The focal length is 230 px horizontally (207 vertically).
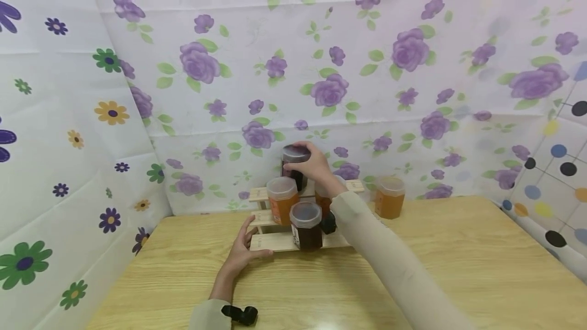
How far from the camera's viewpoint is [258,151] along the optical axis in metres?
0.612

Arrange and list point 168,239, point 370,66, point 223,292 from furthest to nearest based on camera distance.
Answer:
1. point 168,239
2. point 370,66
3. point 223,292

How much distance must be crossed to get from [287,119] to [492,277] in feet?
1.930

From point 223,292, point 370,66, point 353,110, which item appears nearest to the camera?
point 223,292

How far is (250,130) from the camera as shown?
579mm

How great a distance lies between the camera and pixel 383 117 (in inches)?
22.30

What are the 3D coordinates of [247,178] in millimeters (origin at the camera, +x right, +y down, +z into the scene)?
(-140, 41, 661)

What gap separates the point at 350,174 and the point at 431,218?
26.2 cm

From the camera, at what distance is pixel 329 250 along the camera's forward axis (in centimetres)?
56.0

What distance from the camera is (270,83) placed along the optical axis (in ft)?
1.702

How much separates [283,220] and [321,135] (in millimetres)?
266

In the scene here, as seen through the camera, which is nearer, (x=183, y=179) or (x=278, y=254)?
(x=278, y=254)

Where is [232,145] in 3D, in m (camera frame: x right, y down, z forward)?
(-0.167, -0.058, 0.594)

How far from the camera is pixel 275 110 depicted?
0.553 metres

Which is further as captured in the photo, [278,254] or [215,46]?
[278,254]

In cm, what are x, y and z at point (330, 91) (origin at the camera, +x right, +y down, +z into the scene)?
(8.5, -19.7, 53.8)

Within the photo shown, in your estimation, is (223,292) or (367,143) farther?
(367,143)

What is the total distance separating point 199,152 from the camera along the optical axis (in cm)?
60.0

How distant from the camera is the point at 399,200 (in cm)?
59.6

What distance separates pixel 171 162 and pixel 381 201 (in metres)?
0.579

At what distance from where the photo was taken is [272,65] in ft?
1.629

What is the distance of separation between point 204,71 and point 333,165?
0.413m

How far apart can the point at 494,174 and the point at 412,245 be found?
34.3 centimetres
